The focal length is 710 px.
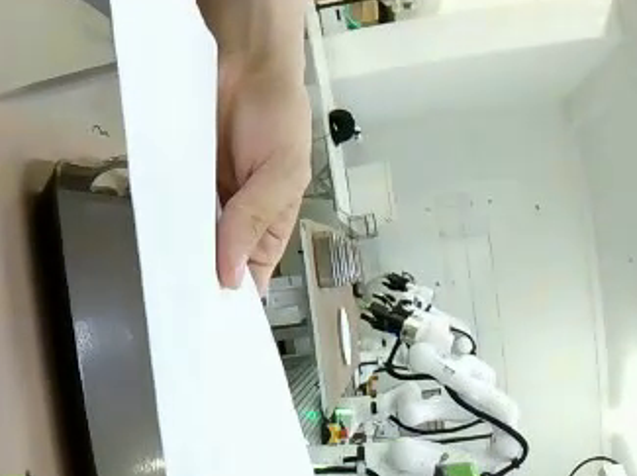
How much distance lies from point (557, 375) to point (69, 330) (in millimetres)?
4960

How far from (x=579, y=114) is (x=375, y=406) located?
9.785ft

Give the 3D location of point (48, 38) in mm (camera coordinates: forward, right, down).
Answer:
(2338, -948, -733)

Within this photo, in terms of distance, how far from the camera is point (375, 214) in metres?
4.679

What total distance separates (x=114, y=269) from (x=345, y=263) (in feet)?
6.421

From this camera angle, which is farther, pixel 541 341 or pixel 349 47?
pixel 541 341

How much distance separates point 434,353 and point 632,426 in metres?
2.945

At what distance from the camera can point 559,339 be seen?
16.352 feet

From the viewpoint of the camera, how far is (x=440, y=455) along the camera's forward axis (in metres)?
2.088

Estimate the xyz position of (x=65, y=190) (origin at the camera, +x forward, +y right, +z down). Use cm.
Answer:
(54.3, -20.2, -4.0)

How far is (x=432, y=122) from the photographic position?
5.227 metres

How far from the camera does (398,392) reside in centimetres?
288.9

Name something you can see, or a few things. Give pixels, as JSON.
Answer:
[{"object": "sheet", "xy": [198, 353]}]

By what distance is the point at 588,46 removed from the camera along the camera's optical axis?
3709 millimetres

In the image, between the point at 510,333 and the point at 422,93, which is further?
the point at 510,333

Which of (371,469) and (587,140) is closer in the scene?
(371,469)

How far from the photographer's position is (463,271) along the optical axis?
5152 millimetres

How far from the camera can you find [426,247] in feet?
17.054
